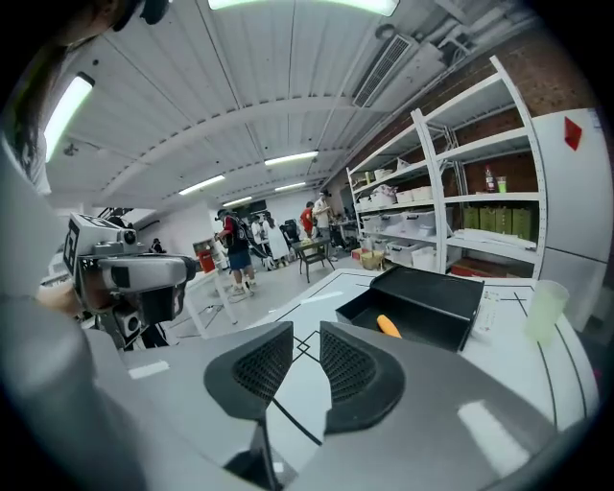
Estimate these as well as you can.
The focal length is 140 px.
**What is the depth value of point (388, 205)? Roughly is fine. Spell it out.**
Two hundred four centimetres.

**Where in the image can you see the black container?**
(431, 298)

